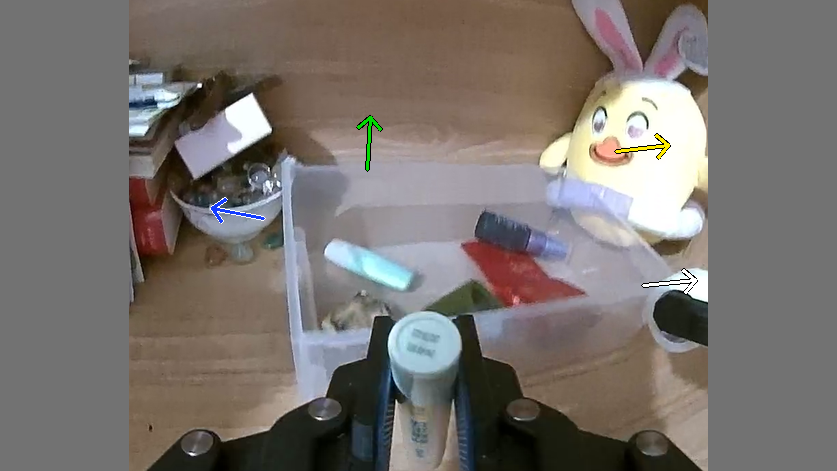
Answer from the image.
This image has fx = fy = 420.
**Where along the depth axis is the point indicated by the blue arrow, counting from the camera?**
284 millimetres.

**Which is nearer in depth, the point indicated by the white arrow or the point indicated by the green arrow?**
The point indicated by the white arrow.

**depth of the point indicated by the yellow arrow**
330 millimetres.

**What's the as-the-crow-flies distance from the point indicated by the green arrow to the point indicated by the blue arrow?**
178 millimetres.

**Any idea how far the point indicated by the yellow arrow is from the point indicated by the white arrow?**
218 millimetres.

